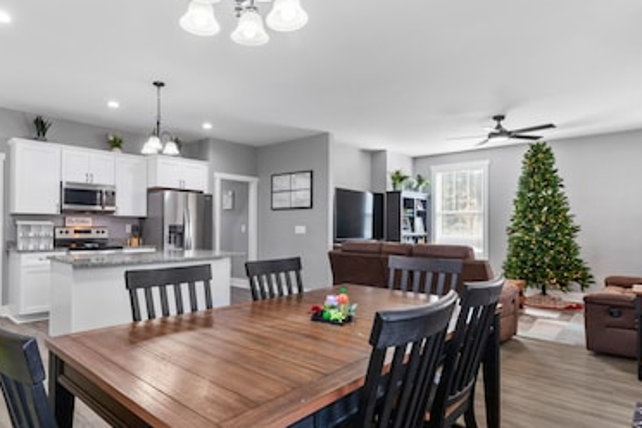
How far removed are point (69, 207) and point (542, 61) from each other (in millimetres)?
5309

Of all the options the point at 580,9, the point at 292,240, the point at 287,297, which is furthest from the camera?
the point at 292,240

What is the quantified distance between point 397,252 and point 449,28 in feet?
7.55

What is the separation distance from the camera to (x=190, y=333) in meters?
1.55

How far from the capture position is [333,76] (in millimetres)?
4109

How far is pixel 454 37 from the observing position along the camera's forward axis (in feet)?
11.0

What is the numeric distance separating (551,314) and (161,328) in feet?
18.3

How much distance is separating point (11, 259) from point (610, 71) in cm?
652

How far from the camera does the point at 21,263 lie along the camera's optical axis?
427 cm

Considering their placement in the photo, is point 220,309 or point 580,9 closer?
point 220,309

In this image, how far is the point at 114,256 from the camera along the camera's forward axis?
3.84m

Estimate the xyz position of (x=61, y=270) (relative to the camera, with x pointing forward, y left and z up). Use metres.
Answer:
(3.26, 2.26, -0.49)

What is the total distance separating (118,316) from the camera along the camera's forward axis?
3.43 metres

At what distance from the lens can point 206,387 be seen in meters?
1.07

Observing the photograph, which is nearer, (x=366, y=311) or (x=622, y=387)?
(x=366, y=311)

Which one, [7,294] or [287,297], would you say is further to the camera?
[7,294]

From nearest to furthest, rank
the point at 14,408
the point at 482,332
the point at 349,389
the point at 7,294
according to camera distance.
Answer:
the point at 14,408
the point at 349,389
the point at 482,332
the point at 7,294

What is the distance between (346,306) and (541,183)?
5.87m

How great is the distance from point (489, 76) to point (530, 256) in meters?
3.44

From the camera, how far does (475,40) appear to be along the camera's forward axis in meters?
3.44

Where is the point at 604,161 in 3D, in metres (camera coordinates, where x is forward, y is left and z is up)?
(7.32, -4.27, 0.80)

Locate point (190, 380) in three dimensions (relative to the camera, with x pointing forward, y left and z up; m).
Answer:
(1.11, 0.37, -0.47)

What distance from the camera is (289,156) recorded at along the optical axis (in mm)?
7077
